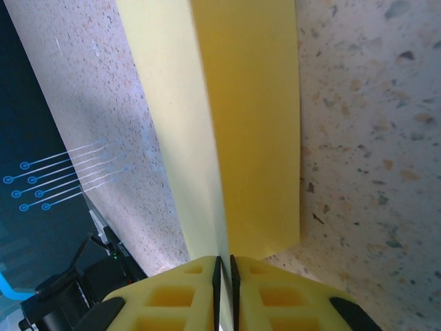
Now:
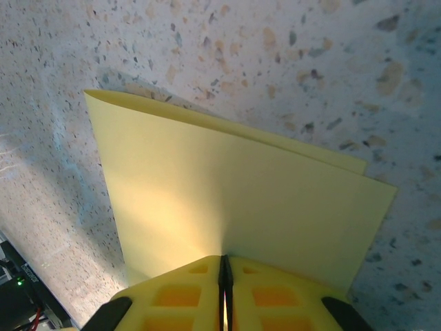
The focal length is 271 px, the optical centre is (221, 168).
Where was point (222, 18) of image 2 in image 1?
out of view
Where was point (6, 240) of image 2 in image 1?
[107, 225]
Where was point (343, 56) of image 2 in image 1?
out of view
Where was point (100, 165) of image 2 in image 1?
[135, 65]
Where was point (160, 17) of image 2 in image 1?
out of view
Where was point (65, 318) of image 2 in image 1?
hidden
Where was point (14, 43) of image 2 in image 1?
out of view
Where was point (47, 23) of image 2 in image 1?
out of view
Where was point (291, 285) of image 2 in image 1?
on the gripper
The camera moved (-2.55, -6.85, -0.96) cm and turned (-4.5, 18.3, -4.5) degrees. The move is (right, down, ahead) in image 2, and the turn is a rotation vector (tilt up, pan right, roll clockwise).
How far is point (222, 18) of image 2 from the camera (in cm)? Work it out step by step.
Same point in image 1: out of view, so can't triangulate
Depth ≈ 6.1 cm
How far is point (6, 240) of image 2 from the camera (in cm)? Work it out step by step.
Same point in image 1: (107, 225)
Lens distortion: small
Corrected for the turn = (107, 225) rotated by (4.5, -18.3, 4.5) degrees = (-17, 198)
Parallax in y = 198 - 240 = -42 px
Pixels from centre = 198 - 168 = 30 px
Depth = (focal length * move down - pixels from centre * move ahead) / parallax = (271 * (-6.85) - 30 * (-0.96)) / (-42) = (-1856.35 - (-28.8)) / (-42) = -1827.55 / (-42) = 43.5 cm
